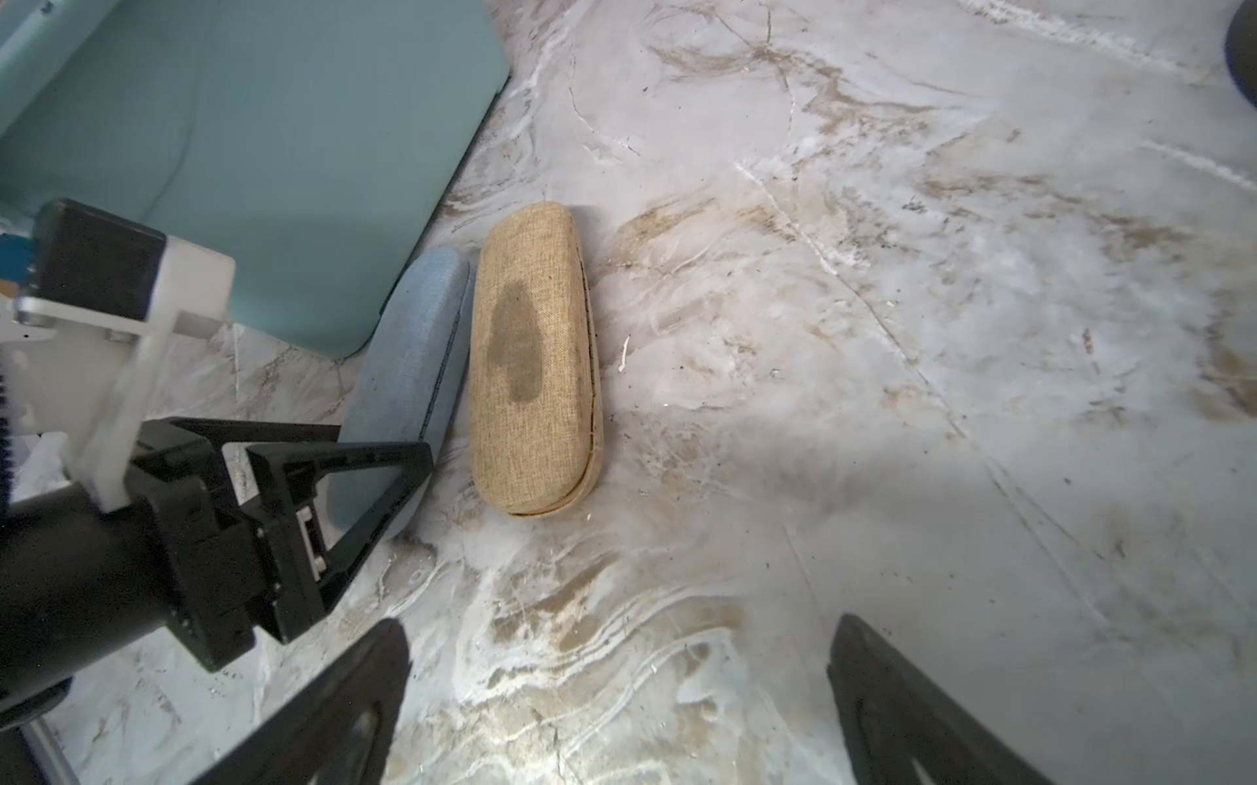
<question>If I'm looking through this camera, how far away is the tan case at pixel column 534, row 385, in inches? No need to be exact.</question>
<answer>Looks like 8 inches.</answer>
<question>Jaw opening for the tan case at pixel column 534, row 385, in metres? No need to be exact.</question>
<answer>It measures about 0.06 metres.</answer>
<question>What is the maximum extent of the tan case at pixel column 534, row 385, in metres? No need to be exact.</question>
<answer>Estimated 0.15 metres.</answer>
